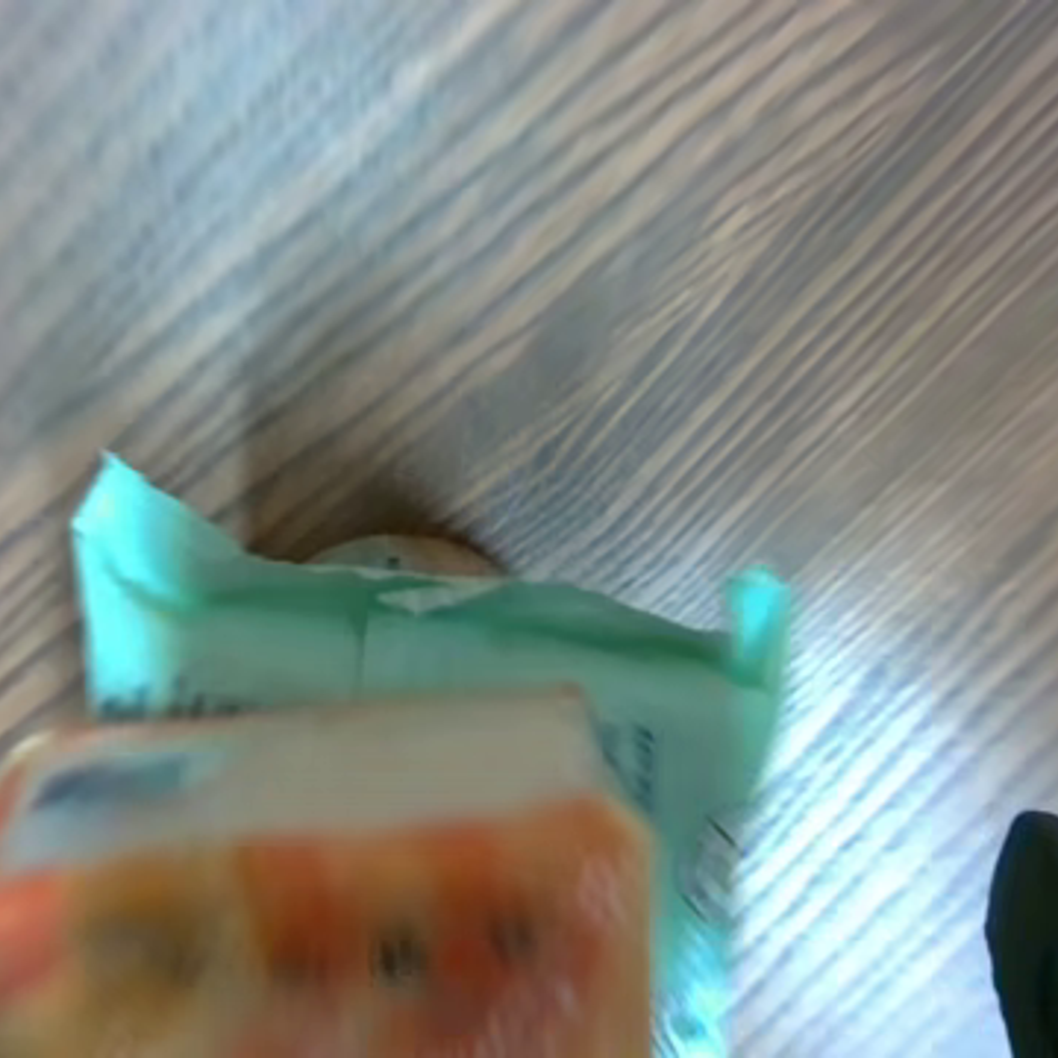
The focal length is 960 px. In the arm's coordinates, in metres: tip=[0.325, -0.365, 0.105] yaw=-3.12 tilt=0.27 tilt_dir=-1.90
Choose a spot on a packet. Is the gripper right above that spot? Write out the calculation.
Packet: pixel (407, 777)
Where the gripper would land: (455, 869)
Error right in the picture ≈ -0.006 m
Error up in the picture ≈ 0.015 m
Picture right, in the arm's axes = (cos(yaw), sin(yaw)) = (cos(-3.12), sin(-3.12)) = (-1.000, -0.022)
Picture up, in the arm's axes = (-sin(yaw), cos(yaw)) = (0.022, -1.000)
Move = error right × picture right + error up × picture up = -0.006 × (-1.000, -0.022) + 0.015 × (0.022, -1.000) = (0.006, -0.015) m
Goal = tip + move = (0.325, -0.365) + (0.006, -0.015) = (0.331, -0.380) m
Length of the move = √(0.006² + (-0.015)²) = 0.016 m
Lined up (within 0.02 m)? 0.016 < 0.02, so yes
